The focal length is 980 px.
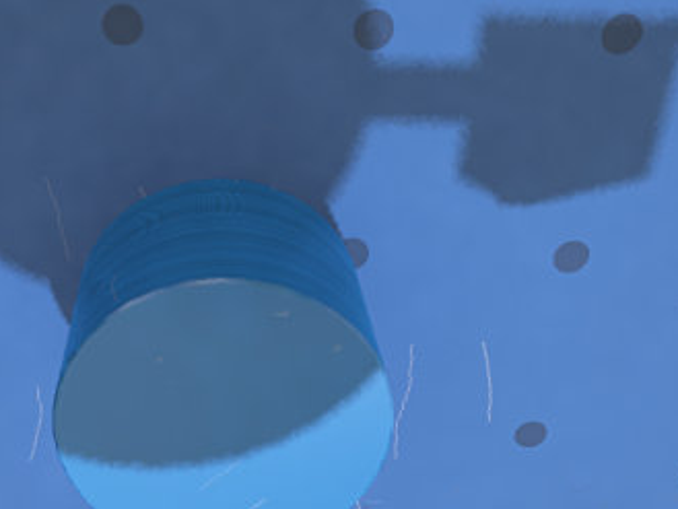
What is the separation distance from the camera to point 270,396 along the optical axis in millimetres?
154

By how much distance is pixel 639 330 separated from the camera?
20.6 cm

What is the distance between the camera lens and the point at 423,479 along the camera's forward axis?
8.57 inches

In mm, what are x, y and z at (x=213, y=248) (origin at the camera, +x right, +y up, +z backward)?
(-20, 1, -153)

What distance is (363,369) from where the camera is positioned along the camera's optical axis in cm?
15.4

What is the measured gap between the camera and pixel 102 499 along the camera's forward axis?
0.525ft

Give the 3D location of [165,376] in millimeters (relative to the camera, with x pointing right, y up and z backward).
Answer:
(-27, -19, -150)

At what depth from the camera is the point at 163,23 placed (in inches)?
6.52

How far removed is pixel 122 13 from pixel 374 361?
0.236 ft

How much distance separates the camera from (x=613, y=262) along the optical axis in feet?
0.65

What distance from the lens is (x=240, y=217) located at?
0.540 feet

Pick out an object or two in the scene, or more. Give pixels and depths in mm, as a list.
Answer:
- cylinder (221, 371): 151 mm
